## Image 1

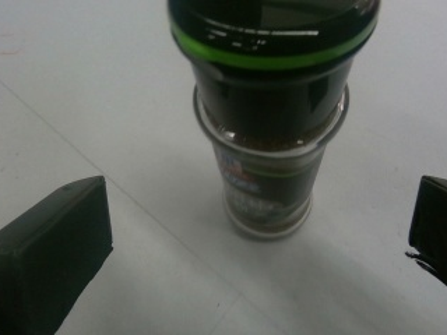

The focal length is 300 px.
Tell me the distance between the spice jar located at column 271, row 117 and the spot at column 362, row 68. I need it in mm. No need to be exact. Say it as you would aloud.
one hundred fifty-one millimetres
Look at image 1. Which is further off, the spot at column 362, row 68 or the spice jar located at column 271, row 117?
the spot at column 362, row 68
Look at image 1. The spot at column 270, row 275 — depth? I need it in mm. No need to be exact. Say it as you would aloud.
one hundred thirty-five millimetres
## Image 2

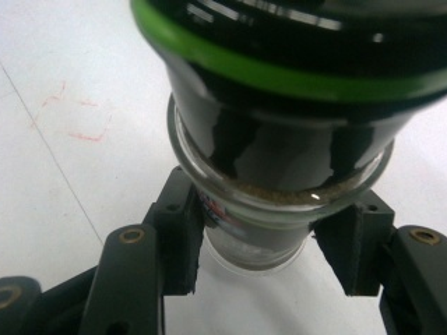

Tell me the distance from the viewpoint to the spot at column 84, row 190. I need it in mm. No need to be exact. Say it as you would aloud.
one hundred fifty-three millimetres
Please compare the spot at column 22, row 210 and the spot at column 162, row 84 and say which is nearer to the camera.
the spot at column 22, row 210
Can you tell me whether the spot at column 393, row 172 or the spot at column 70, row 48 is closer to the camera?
the spot at column 393, row 172
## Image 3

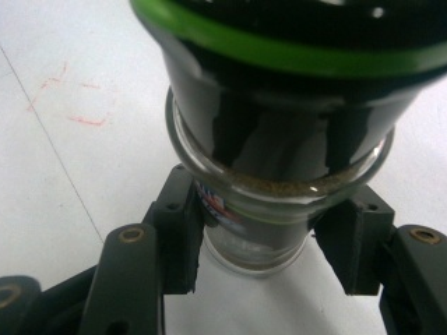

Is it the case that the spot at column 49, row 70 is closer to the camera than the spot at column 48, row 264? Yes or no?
no
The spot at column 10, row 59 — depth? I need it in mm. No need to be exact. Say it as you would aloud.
one hundred seventy-five millimetres
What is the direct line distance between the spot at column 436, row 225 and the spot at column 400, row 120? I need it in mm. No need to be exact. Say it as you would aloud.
fifty-three millimetres
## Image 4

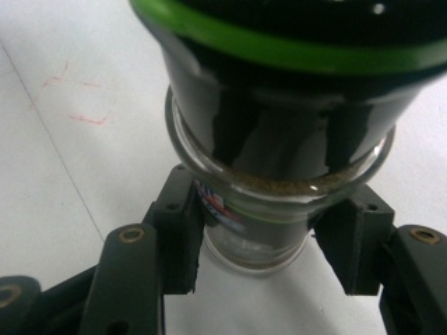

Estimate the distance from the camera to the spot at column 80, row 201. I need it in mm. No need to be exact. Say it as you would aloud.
one hundred thirty-two millimetres
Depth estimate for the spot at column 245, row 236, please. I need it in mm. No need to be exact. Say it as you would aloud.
sixty-four millimetres
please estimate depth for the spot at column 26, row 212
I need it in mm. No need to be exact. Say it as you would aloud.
one hundred thirty-one millimetres
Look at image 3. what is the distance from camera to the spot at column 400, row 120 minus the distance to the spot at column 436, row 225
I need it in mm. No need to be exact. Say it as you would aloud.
twenty-five millimetres
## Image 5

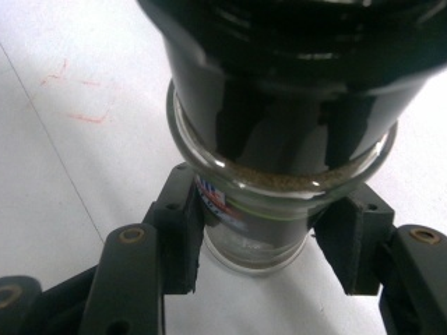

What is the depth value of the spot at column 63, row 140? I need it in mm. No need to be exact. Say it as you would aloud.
one hundred forty-six millimetres
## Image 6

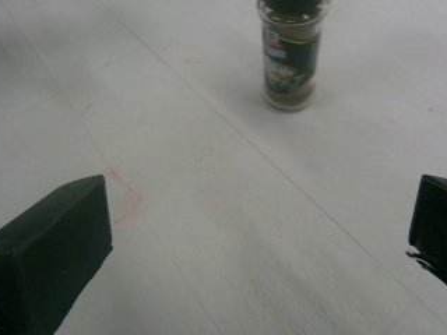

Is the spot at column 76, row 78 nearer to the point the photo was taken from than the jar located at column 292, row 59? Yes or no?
no
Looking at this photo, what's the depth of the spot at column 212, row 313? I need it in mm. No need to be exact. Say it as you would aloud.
one hundred sixty-nine millimetres
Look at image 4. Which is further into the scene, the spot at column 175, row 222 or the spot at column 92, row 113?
the spot at column 92, row 113
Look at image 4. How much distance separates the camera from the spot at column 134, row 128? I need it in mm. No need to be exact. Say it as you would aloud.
one hundred fifty millimetres
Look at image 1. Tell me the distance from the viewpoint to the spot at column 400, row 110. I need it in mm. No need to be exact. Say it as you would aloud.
one hundred sixty-nine millimetres
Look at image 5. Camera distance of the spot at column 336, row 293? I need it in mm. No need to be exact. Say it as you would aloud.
one hundred eleven millimetres
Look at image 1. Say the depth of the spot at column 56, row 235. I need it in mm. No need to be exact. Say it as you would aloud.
sixty-six millimetres
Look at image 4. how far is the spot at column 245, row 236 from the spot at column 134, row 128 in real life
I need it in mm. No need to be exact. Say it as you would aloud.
one hundred five millimetres
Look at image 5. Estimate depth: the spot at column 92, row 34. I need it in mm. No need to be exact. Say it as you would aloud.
one hundred eighty-two millimetres
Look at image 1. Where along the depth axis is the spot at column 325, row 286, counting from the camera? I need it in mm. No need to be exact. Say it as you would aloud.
one hundred thirty millimetres
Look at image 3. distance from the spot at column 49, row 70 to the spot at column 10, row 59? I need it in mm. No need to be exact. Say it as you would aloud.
twenty-seven millimetres
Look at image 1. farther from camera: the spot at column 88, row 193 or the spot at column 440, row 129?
the spot at column 440, row 129
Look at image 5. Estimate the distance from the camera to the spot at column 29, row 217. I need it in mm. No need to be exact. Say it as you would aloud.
one hundred twenty-eight millimetres
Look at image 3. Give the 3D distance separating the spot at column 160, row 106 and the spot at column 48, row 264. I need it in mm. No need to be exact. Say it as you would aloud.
eighty-six millimetres
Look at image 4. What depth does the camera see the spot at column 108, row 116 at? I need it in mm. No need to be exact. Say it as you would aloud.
one hundred fifty-four millimetres
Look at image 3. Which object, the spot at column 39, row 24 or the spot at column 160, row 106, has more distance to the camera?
the spot at column 39, row 24
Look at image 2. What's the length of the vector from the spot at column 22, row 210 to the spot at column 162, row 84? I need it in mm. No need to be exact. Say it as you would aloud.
one hundred millimetres
